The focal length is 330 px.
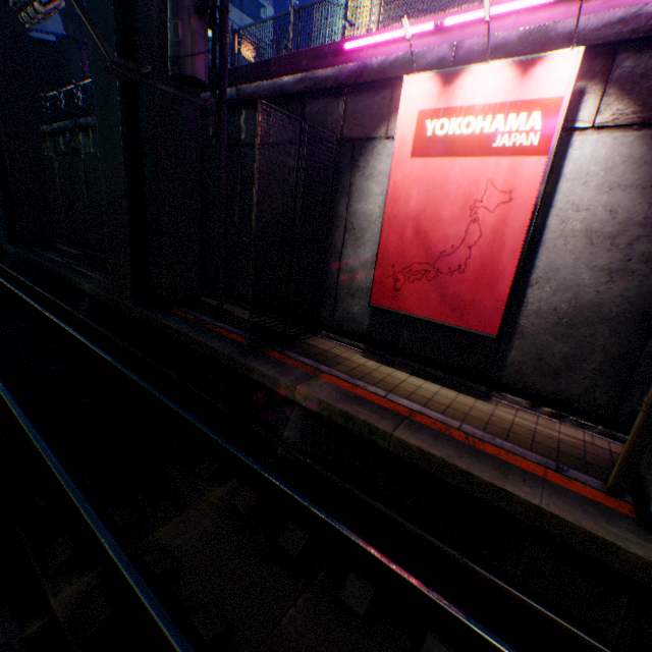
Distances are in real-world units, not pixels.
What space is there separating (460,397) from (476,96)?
5332mm

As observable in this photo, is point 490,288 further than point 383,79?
No

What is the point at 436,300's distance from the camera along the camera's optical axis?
6406 millimetres

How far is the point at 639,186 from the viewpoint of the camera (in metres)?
4.95

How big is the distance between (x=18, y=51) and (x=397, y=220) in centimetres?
2083

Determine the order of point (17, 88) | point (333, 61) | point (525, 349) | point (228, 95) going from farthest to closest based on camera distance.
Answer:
point (17, 88) → point (228, 95) → point (333, 61) → point (525, 349)

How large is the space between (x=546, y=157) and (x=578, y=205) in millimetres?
1048

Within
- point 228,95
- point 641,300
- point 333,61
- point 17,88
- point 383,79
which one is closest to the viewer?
point 641,300

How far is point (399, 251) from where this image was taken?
6.68 meters

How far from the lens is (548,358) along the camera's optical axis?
6.04 m

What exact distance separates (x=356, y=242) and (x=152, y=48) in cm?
675

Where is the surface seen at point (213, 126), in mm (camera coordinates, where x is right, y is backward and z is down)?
(-2768, -8016, -4897)

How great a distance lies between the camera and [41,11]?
4.94 metres

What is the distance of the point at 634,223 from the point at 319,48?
777 cm

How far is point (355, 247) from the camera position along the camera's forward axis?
26.5 ft

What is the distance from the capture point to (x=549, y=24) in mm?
5066

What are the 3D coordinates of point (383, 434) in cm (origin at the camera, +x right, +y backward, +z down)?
(92, -520, 173)

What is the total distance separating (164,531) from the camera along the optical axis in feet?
14.5

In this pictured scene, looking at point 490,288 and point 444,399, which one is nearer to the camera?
point 490,288

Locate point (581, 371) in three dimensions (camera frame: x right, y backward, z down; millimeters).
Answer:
(4532, -5789, 805)

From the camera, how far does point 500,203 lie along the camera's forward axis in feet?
18.0

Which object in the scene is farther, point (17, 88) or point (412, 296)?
point (17, 88)

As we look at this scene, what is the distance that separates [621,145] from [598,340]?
3.07 metres
